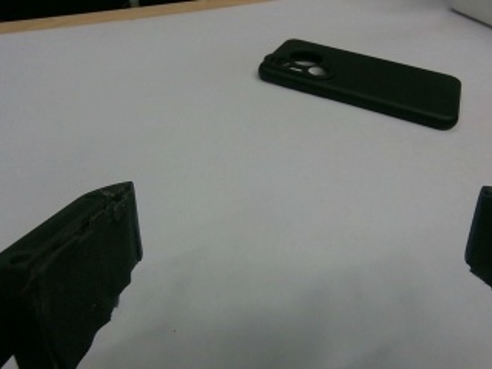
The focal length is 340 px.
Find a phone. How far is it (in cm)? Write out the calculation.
Location: (409, 93)
Edges: (264, 57), (458, 106)
Apparent size = √((458 − 264)² + (106 − 57)²) = 200 px
Actual size ≈ 16.3 cm
Distance = focal length × actual size ÷ apparent size = 340 × 16.3 ÷ 200 = 27.7 cm
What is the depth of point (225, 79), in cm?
28.6
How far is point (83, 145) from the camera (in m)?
0.218
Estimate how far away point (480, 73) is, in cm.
31.9
